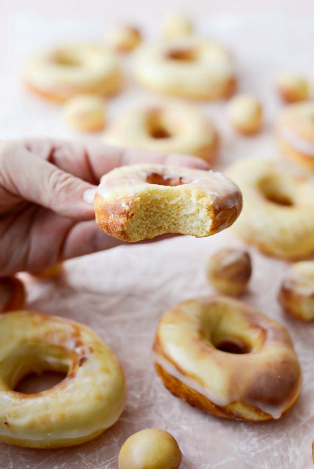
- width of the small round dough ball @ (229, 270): 0.030 meters
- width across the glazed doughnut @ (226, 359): 0.086 meters
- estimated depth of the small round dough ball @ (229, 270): 0.512 meters
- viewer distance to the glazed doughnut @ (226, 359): 0.443 meters
